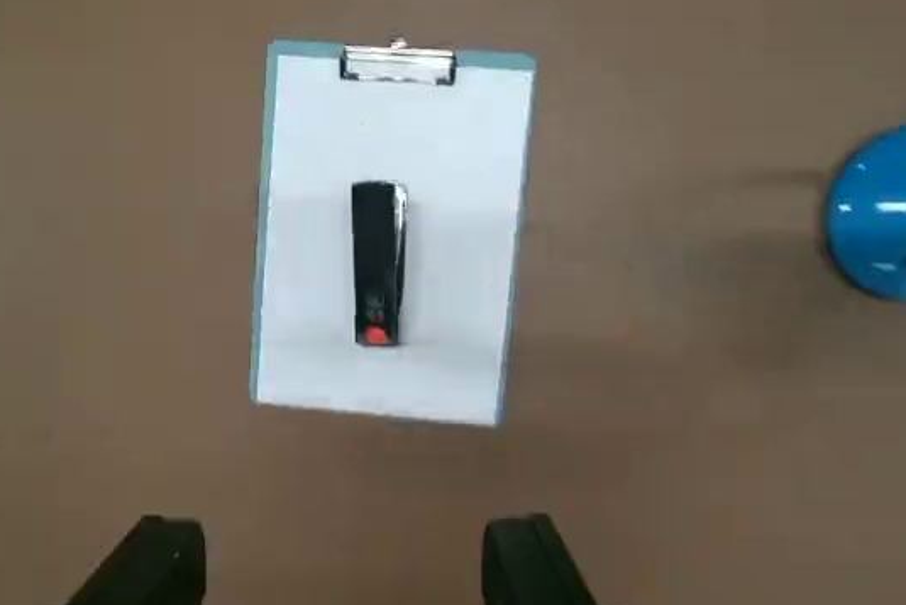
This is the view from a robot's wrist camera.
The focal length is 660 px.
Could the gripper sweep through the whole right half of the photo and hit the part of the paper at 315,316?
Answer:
no
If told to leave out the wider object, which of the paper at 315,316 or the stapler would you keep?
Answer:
the stapler
